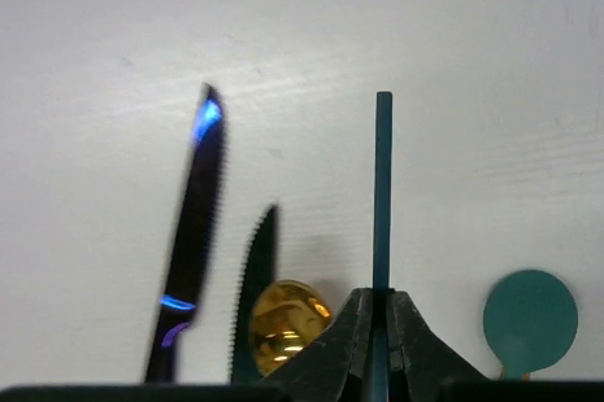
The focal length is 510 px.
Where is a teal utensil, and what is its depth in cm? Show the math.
Position in the image: (531, 317)
Endpoints: (508, 275), (553, 364)
Apparent span = √((553 − 508)² + (364 − 275)²) = 100 px
Real span ≈ 4.5 cm
Depth = focal length × real span ÷ apparent span = 510 × 4.5 ÷ 100 = 22.9 cm
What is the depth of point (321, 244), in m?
0.251
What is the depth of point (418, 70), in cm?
23.7
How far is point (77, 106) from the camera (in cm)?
25.9
